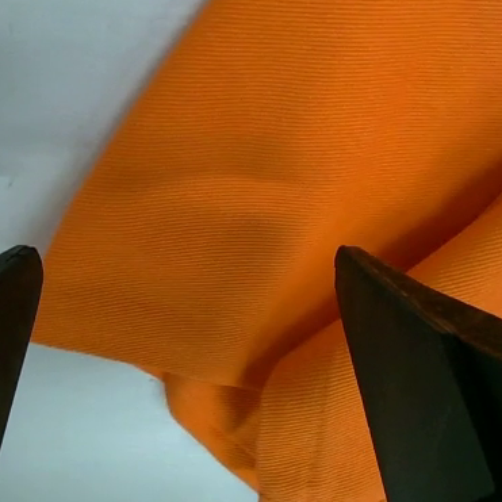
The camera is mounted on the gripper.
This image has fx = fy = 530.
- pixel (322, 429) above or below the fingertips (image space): Below.
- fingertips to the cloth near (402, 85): 8.3 centimeters.
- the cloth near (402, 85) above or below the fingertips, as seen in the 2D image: Above.
